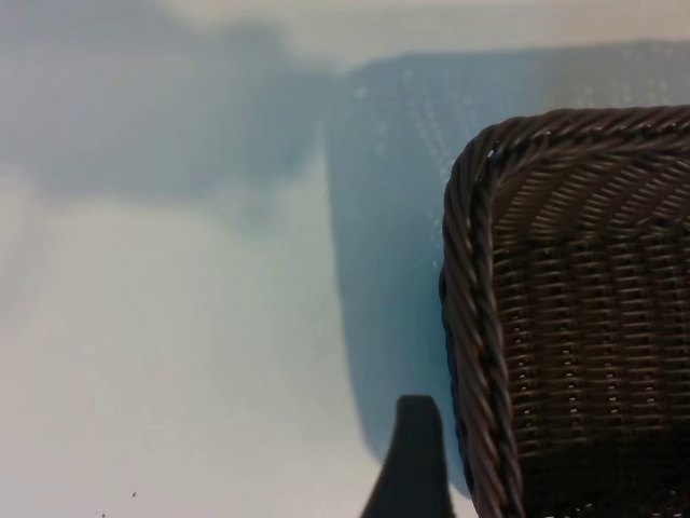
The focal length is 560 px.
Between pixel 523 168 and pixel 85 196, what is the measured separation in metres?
0.232

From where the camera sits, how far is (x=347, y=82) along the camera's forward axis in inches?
13.65

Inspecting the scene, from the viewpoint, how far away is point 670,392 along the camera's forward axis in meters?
0.351

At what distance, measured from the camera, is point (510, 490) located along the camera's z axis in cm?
23.7

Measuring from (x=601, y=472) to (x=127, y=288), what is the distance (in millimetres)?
292

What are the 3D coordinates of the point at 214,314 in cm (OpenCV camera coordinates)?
(-7.7, 3.9, 31.1)

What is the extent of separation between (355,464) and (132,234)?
179 millimetres

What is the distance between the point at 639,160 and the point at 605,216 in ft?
0.157

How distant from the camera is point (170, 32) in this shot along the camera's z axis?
32.6cm

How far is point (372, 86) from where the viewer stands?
1.149 ft

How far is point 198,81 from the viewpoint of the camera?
32.5cm

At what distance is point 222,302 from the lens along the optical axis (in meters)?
0.313

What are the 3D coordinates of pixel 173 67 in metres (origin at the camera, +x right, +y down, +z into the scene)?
(-0.103, -0.102, 0.323)

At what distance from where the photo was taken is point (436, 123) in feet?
1.172

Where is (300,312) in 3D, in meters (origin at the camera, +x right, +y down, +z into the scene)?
(-0.030, 0.039, 0.322)

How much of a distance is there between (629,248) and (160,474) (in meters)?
0.307

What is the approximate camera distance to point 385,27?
35.8 centimetres

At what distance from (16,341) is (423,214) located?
234 mm
